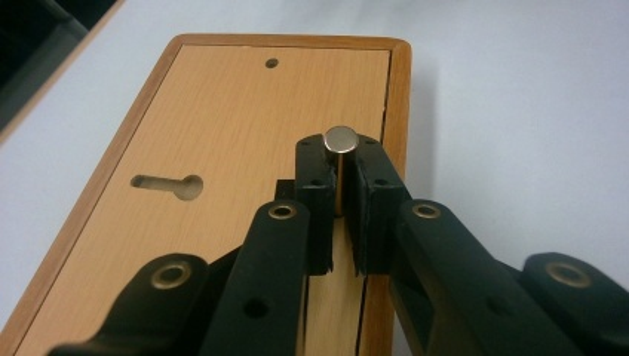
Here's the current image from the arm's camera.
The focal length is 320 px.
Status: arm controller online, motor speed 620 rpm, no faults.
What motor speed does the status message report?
620 rpm
Range to the spot at pixel (27, 134)? Use cm. No need to be exact. Number only.
30
depth from camera for the short metal pin at (340, 140)
Use cm. No need to be exact. Number only.
9
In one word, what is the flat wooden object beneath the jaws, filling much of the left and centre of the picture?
Board
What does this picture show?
A black robotic gripper holds a small shiny metal cylinder above a light wooden board with a keyhole-shaped slot and a round hole, on a pale surface.
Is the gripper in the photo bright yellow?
No, it's black.
